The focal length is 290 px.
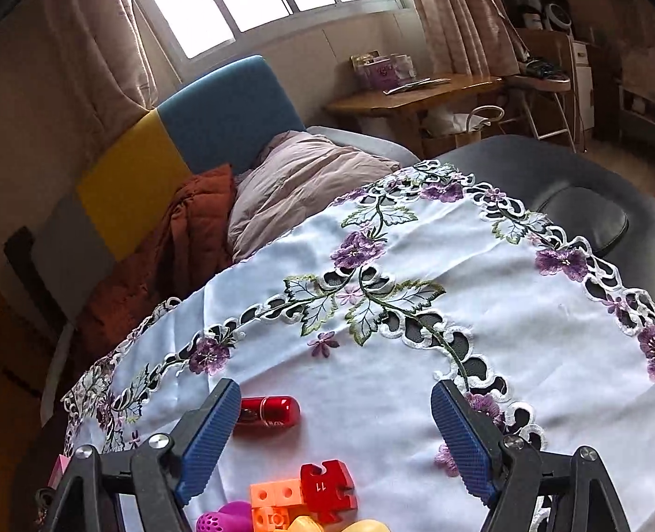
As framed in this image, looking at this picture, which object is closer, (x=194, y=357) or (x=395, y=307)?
(x=395, y=307)

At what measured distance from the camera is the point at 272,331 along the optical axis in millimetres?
294

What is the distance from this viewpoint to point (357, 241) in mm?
350

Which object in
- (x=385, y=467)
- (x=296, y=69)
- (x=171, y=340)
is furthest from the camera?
(x=296, y=69)

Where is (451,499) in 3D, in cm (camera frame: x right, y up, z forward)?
(7.7, -14.3, 12.2)

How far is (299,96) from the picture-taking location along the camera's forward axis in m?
1.066

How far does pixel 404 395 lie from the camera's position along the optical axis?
0.636ft

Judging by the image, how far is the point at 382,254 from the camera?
316mm

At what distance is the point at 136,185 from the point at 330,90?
862mm

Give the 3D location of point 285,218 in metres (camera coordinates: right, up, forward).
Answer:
(-0.074, 0.085, 0.510)

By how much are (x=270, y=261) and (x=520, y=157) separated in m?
0.427

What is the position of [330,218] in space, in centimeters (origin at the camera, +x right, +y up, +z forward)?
(0.4, 6.7, 40.6)

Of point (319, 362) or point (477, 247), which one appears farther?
point (477, 247)

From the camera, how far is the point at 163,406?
0.873ft

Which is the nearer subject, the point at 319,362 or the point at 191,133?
the point at 319,362

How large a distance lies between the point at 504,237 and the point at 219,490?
370 millimetres

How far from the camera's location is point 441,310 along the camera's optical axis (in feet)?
0.773

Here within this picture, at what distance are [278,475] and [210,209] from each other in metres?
0.564

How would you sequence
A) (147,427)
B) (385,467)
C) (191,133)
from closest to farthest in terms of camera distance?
(385,467), (147,427), (191,133)

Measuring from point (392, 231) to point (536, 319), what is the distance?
0.196 meters

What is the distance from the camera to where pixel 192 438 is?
67 millimetres

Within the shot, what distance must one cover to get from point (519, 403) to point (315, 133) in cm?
87.5

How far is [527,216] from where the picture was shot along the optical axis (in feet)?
0.908
